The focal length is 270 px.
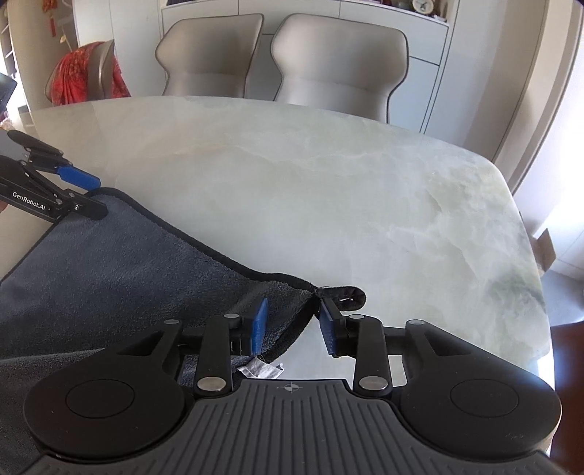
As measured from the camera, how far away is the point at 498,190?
0.295 metres

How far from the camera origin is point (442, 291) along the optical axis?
0.196 meters

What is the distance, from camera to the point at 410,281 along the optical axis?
0.201 m

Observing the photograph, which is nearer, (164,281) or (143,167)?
(164,281)

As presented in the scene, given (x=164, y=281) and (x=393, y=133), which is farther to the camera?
(x=393, y=133)

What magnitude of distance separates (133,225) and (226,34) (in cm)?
90.2

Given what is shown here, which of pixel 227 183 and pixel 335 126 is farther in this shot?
pixel 335 126

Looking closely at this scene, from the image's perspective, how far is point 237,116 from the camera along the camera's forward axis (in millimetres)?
361

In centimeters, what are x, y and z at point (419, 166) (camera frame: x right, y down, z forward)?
(15.5, -9.8, 30.5)

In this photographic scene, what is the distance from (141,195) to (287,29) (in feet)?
2.617

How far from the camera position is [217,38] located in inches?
29.36

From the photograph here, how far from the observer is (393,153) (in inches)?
12.53

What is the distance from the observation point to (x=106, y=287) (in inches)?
6.68

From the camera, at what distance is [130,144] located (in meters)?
0.316

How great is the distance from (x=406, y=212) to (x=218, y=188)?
187mm

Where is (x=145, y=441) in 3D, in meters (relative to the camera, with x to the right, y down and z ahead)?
(-0.029, 0.038, 0.037)

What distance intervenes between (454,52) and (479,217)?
2.947ft

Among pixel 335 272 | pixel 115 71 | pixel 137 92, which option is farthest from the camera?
pixel 137 92

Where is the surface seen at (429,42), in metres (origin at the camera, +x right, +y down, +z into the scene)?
(0.497, -0.742, 0.704)

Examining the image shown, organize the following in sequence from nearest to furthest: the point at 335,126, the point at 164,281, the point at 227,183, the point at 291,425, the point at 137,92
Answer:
the point at 291,425 → the point at 164,281 → the point at 227,183 → the point at 335,126 → the point at 137,92

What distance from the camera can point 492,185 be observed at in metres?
0.301

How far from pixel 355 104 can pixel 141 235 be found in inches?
32.84

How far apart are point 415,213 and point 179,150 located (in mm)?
280
